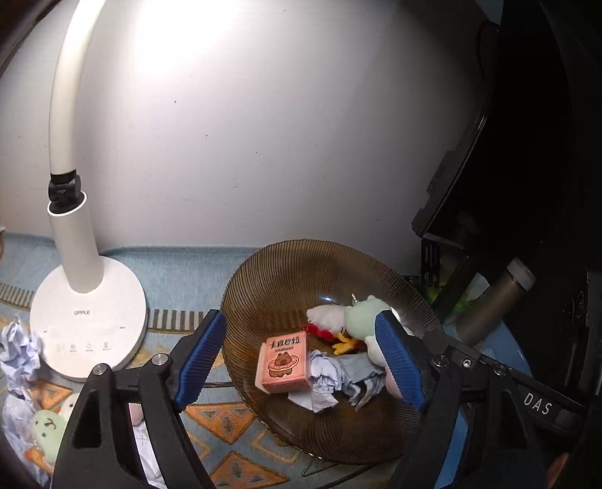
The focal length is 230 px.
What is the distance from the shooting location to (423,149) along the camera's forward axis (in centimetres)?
28.1

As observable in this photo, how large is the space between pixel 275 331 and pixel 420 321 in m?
0.194

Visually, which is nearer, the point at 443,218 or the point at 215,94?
the point at 215,94

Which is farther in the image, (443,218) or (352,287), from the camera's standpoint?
(352,287)

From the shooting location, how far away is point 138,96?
5.71 inches

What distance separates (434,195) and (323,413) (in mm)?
249

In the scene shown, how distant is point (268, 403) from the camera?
0.535 ft

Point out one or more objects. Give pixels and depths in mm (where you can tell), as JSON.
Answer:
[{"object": "pink small box", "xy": [282, 367], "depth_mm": 181}, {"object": "crumpled paper ball", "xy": [326, 384], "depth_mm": 178}, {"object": "small green toy", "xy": [47, 433]}, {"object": "ribbed amber glass plate", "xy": [271, 286]}, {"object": "white desk lamp", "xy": [88, 312]}, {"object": "patterned cloth", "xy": [226, 418], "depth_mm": 162}]

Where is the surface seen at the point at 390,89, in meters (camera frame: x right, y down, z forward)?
(0.110, -0.194, 0.211)

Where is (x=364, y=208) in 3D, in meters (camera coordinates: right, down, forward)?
(0.097, -0.062, 0.323)

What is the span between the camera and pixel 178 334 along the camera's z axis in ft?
0.686

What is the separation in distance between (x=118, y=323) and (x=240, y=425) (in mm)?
152

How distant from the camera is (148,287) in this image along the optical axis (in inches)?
9.19

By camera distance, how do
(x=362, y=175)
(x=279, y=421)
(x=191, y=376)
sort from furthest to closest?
1. (x=362, y=175)
2. (x=279, y=421)
3. (x=191, y=376)

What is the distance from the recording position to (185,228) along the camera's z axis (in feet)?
0.851

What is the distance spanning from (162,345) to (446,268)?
489mm

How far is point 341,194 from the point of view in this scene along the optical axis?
0.972 feet

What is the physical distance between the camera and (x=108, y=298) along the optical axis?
18.1 centimetres
